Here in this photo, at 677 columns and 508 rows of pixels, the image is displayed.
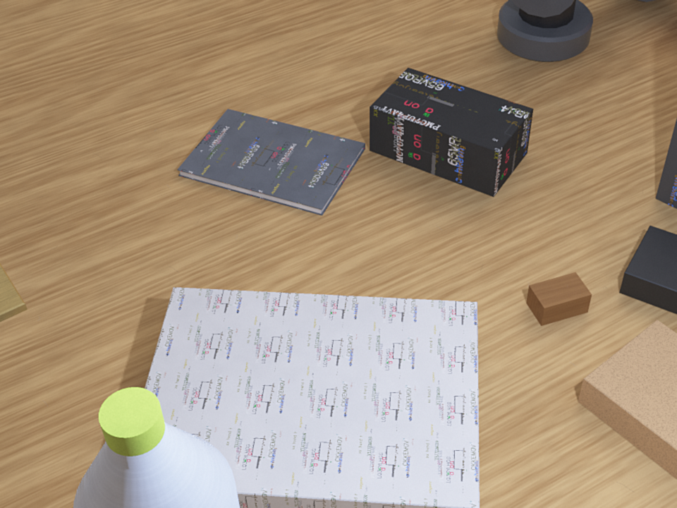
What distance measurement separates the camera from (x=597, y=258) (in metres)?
0.985

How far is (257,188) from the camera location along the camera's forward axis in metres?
1.059

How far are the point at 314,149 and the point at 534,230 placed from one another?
259mm

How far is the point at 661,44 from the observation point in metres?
1.245

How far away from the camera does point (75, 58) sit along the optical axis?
125.8cm

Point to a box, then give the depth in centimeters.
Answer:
(450, 130), 103.5 centimeters

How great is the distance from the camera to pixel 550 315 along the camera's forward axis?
36.18 inches

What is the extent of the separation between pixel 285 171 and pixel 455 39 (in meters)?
0.334

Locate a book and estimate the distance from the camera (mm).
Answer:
(273,161), 1090 mm

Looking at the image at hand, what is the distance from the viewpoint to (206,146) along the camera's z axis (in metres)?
1.112

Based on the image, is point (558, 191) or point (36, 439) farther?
point (558, 191)

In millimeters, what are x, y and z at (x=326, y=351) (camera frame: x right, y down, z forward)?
(-10, 82, 841)

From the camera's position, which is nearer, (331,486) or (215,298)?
(331,486)

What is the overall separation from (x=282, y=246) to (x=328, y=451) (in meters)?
0.292

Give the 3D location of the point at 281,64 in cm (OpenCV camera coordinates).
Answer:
(-7.0, -23.5, 123.7)

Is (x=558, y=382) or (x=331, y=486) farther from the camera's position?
(x=558, y=382)

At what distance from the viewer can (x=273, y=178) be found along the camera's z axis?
1069 mm

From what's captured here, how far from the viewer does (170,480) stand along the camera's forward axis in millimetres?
502

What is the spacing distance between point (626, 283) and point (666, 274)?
3.7 cm
